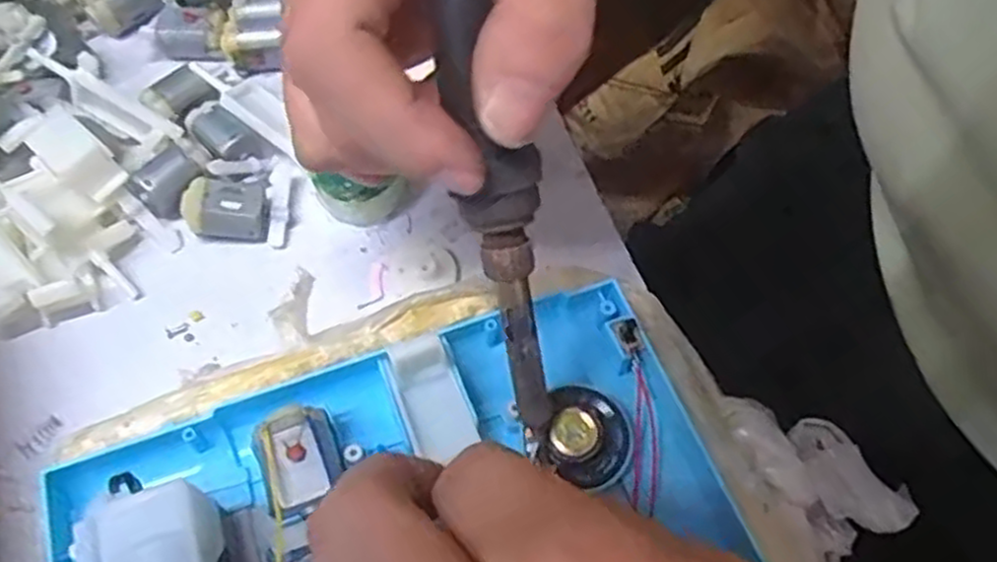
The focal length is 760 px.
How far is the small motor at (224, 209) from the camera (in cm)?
27.1
